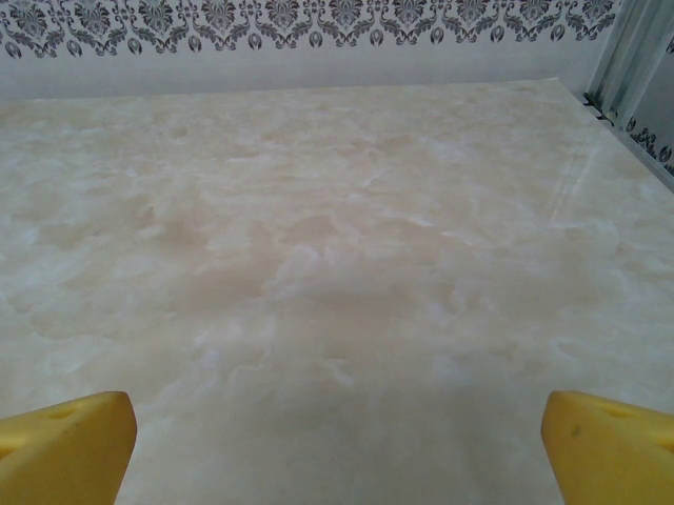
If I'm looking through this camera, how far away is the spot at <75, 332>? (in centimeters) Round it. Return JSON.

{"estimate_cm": 21}

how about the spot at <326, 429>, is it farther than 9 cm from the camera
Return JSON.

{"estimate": true}

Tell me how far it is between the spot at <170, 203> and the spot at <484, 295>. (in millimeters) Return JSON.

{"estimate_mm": 217}

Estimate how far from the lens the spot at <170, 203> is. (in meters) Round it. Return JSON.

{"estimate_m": 0.29}

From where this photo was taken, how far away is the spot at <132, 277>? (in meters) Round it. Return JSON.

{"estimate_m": 0.24}

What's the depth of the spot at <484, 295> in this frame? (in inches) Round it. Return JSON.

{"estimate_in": 9}

